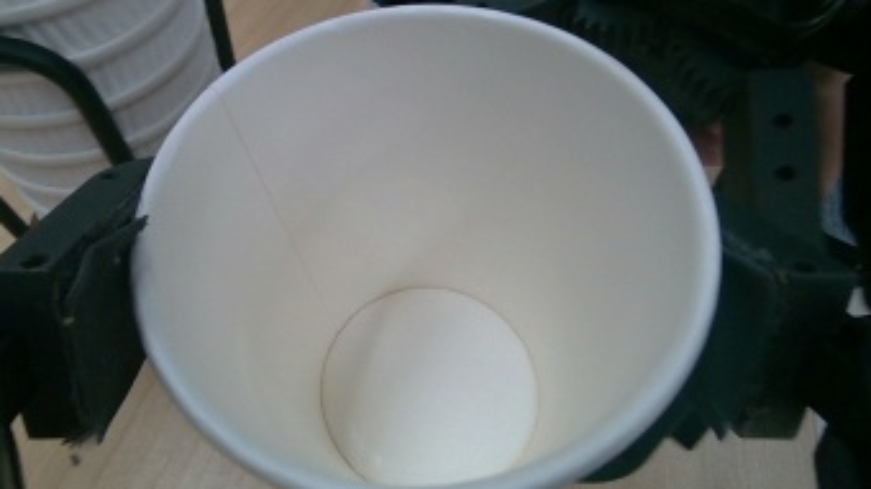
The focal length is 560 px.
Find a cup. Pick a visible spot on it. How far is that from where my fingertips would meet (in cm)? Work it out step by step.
Where the fingertips would meet: at (405, 209), depth ≈ 11.2 cm
Cup: at (426, 252), depth ≈ 12.9 cm
Forward = object depth − fingertip depth = 12.9 − 11.2 = 1.7 cm
Right of the fingertips ≈ 0.6 cm
Down from the fingertips ≈ 1.0 cm
Total distance = √(forward² + right² + down²) = √(1.7² + 0.6² + 1.0²) = 2.1 cm
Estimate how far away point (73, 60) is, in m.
0.132
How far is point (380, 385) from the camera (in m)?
0.127
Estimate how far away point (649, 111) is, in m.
0.077
